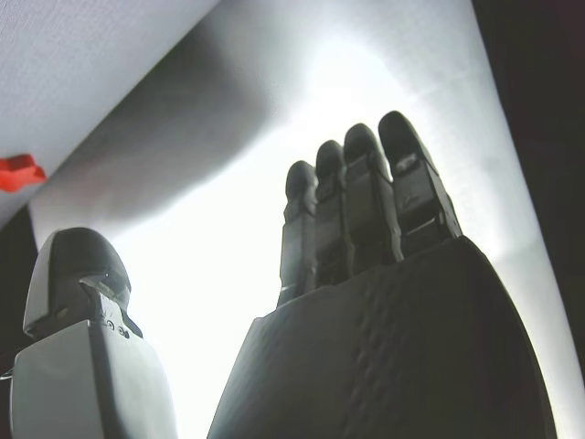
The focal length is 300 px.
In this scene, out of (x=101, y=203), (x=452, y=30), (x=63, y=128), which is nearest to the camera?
(x=452, y=30)

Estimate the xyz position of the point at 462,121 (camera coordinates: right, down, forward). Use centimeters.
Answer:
(9.0, -6.8, 18.1)

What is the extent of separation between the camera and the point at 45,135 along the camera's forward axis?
10.20 inches

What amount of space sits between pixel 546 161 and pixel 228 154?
0.794ft

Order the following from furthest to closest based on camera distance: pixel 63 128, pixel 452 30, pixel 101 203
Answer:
pixel 101 203 > pixel 63 128 > pixel 452 30

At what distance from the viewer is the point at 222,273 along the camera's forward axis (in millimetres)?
304

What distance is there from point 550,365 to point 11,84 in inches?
15.82

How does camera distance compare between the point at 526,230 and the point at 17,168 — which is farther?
the point at 17,168

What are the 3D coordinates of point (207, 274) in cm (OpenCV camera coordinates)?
(-10.8, 4.3, 31.1)

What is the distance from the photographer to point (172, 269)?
1.074 ft

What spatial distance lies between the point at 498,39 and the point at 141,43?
9.60 inches

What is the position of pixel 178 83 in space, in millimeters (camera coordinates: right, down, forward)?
(-126, -141, 282)

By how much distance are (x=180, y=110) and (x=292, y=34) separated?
0.140m

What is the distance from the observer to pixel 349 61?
7.71 inches

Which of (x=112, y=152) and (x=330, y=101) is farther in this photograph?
(x=112, y=152)

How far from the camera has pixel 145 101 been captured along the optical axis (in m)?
0.303

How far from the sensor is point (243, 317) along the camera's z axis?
30.6 cm

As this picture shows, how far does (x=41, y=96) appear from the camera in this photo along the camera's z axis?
21.8 cm

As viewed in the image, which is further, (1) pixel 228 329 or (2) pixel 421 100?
(1) pixel 228 329

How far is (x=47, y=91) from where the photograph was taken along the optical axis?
0.217 m

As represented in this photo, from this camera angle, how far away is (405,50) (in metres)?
0.180

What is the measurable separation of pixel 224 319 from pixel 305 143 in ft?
0.656

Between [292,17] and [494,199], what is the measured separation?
18.0 cm
